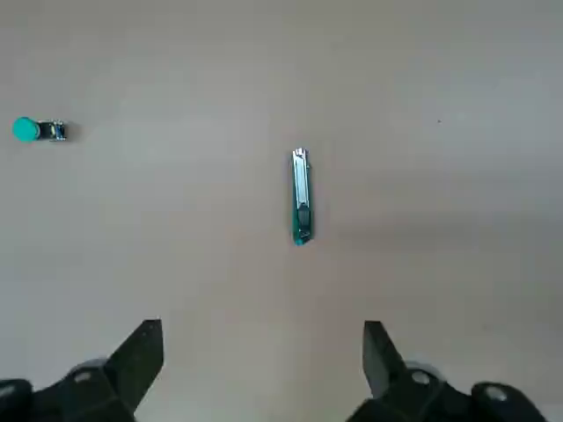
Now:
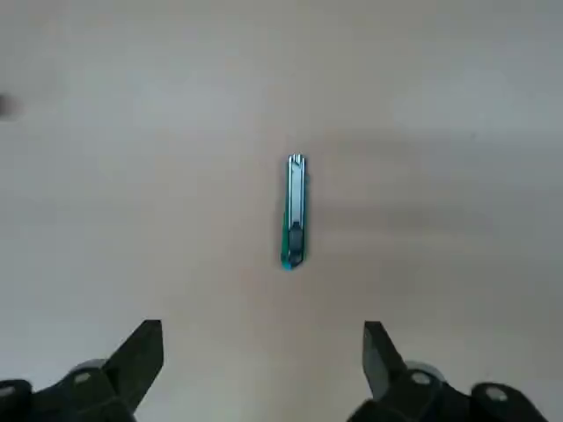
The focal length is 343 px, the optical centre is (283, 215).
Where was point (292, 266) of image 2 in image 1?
[303, 242]
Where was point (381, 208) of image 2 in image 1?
[371, 188]
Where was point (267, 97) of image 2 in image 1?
[272, 105]
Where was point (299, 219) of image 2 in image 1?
[305, 201]
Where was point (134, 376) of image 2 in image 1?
on the gripper
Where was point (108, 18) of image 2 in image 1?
[148, 57]
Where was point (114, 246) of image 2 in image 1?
[156, 236]
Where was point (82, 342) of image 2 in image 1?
[130, 322]
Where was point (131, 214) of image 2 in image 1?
[169, 207]
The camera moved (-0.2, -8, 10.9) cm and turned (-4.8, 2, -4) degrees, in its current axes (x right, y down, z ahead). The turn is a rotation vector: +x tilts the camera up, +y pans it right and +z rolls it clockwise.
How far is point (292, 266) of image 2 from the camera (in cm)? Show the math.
Match in image 1: (303, 242)
Lens distortion: small
Without the rotation = (303, 242) rotated by (4.8, -2, 4) degrees = (290, 214)
Shift in y = 214 − 266 = -52 px
Pixels from centre = 214 − 215 = -1 px
Depth = (focal length × move down − pixels from centre × move ahead) ÷ shift = (343 × (-8) − (-1) × 10.9) ÷ (-52) = (-2744 − (-10.9)) ÷ (-52) = -2733.1 ÷ (-52) = 52.6 cm
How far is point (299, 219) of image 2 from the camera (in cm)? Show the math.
Match in image 1: (305, 201)
Lens distortion: small
Without the rotation = (305, 201) rotated by (4.8, -2, 4) degrees = (295, 173)
Shift in y = 173 − 219 = -46 px
Pixels from centre = 173 − 215 = -42 px
Depth = (focal length × move down − pixels from centre × move ahead) ÷ shift = (343 × (-8) − (-42) × 10.9) ÷ (-46) = (-2744 − (-457.8)) ÷ (-46) = -2286.2 ÷ (-46) = 49.7 cm
